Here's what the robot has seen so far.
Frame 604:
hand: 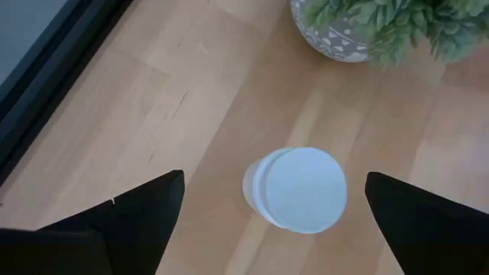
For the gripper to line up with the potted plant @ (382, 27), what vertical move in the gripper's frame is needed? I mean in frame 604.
up: 6.6 cm
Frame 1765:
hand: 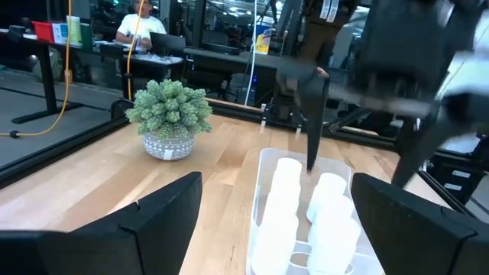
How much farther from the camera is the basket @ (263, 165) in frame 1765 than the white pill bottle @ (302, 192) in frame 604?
29.8 cm
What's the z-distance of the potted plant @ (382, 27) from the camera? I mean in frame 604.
11.9 cm
